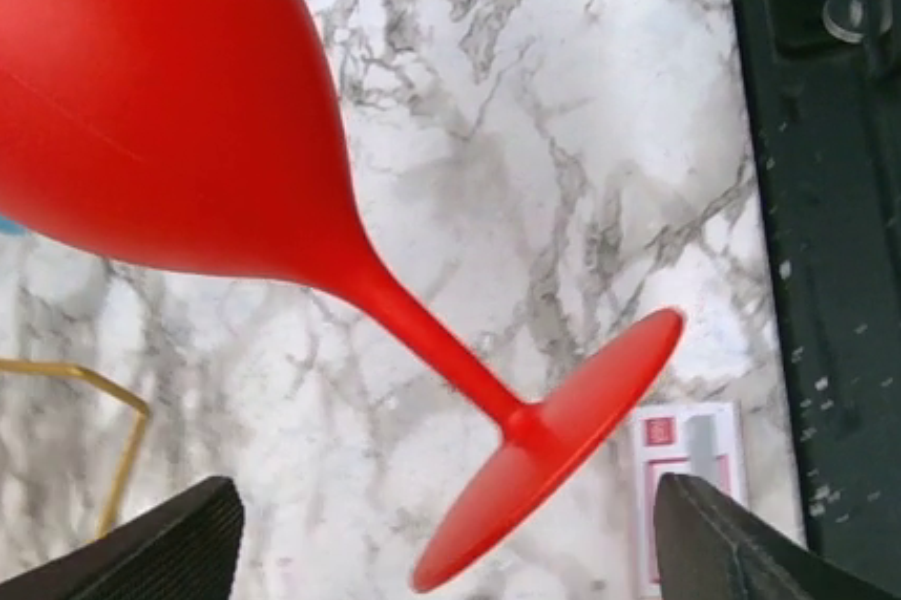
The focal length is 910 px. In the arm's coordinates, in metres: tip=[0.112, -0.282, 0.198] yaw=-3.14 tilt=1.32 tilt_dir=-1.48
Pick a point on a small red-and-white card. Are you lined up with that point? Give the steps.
Small red-and-white card: pixel (681, 433)
Where the gripper would land if it went straight down: (474, 522)
Offset right in the picture ≈ 0.026 m
Offset up in the picture ≈ 0.071 m
Picture right, in the arm's axes = (cos(yaw), sin(yaw)) = (cos(-3.14), sin(-3.14)) = (-1.000, -0.002)
Picture up, in the arm's axes = (-sin(yaw), cos(yaw)) = (0.002, -1.000)
Move = offset right × picture right + offset up × picture up = 0.026 × (-1.000, -0.002) + 0.071 × (0.002, -1.000) = (-0.026, -0.071) m
Target = tip + move = (0.112, -0.282) + (-0.026, -0.071) = (0.086, -0.353) m
Distance to move = √((-0.026)² + (-0.071)²) = 0.076 m
Lined up (within 0.02 m)? 0.076 ≥ 0.02, so no
